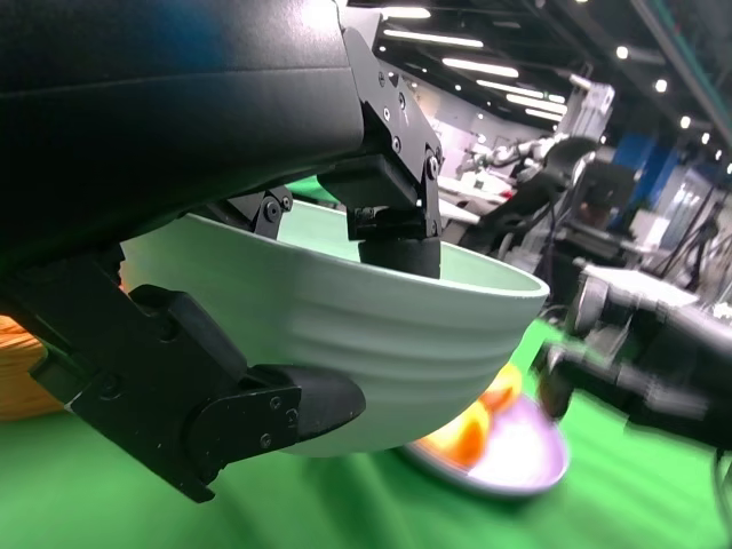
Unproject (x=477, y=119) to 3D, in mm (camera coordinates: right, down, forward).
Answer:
(1220, -1839, 5277)

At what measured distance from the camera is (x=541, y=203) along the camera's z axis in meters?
2.088

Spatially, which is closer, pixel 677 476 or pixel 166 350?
pixel 166 350

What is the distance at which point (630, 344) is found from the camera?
12.89 inches

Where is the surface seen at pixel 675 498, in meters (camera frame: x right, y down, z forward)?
(0.298, 0.220, 0.437)

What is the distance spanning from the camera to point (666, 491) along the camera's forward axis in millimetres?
445

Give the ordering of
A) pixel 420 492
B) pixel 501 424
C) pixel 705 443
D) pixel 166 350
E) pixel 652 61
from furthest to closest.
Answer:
1. pixel 652 61
2. pixel 501 424
3. pixel 420 492
4. pixel 705 443
5. pixel 166 350

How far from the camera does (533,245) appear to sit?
2.831 m

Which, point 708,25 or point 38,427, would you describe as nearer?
point 38,427

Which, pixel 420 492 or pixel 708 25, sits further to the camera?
pixel 708 25

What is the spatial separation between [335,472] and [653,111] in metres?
6.038

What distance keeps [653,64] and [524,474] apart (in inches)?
215.50

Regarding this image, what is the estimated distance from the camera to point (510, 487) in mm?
348

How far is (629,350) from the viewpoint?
32.5 centimetres

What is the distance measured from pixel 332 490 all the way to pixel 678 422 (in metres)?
0.237

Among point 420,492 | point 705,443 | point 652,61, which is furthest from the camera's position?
point 652,61

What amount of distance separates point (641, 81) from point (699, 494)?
5620mm

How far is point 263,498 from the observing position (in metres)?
0.297

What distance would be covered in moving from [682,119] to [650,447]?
5827 mm

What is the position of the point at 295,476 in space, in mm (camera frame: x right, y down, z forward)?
(-57, 145, 322)

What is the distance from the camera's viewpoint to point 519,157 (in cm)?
240.0

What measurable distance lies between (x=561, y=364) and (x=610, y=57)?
5.573 metres

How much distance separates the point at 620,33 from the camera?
14.056 ft
